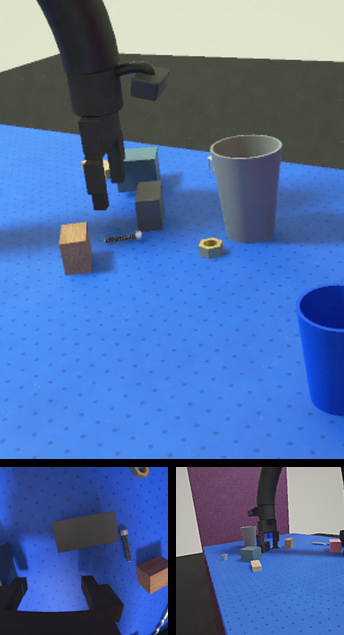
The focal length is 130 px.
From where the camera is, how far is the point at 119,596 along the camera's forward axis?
204mm

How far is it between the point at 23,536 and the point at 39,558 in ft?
0.125

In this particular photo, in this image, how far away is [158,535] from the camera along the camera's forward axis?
18.8cm

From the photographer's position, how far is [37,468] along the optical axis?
0.138 meters

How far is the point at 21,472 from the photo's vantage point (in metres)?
0.135

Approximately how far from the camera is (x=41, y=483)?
14.4cm

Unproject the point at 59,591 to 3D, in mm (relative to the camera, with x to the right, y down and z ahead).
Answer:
(-36, 64, 185)

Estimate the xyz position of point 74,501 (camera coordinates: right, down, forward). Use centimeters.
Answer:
(-1.1, -6.6, 15.7)

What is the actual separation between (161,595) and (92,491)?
241mm

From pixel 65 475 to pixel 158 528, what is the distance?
166 mm

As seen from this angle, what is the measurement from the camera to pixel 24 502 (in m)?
0.147

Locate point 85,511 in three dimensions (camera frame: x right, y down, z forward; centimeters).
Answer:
(0.3, -5.3, 16.2)

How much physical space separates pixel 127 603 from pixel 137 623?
0.269 feet

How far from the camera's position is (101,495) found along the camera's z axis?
16.0cm

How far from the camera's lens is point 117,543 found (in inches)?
7.07

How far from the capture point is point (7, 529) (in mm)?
151

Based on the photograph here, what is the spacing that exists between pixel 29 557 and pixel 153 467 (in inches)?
9.91
